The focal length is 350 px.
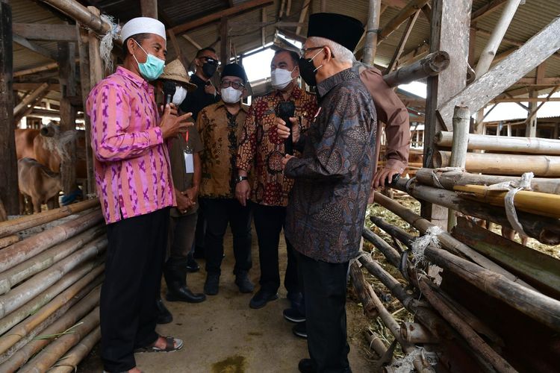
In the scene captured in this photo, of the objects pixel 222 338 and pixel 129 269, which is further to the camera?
pixel 222 338

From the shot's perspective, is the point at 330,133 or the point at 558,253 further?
the point at 558,253

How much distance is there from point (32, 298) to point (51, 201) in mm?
5090

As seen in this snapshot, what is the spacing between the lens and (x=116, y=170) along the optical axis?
80.8 inches

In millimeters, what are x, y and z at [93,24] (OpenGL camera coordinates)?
(-1257, 1090, -2391)

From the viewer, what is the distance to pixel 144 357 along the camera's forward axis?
246cm

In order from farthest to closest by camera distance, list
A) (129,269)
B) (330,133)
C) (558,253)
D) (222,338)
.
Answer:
(558,253) → (222,338) → (129,269) → (330,133)

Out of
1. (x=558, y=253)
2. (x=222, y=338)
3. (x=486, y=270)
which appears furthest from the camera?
(x=558, y=253)

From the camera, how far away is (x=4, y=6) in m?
2.76

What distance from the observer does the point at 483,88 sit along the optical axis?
2.14 meters

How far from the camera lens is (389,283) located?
8.40ft

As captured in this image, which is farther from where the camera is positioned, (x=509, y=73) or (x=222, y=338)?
(x=222, y=338)

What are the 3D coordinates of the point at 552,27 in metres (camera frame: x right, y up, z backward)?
(1.63, 0.95, -2.12)

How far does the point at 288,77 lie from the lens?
9.43 ft

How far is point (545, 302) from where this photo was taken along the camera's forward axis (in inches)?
43.6

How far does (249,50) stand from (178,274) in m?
12.9

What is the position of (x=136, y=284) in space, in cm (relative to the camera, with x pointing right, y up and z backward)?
(-88, -60, -216)

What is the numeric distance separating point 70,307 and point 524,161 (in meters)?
3.11

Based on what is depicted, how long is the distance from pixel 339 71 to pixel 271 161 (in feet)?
3.76

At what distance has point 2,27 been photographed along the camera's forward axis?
9.06 ft

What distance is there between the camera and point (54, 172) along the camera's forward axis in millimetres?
5695

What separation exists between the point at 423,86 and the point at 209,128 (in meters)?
11.2

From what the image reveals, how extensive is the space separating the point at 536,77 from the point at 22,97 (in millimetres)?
14205
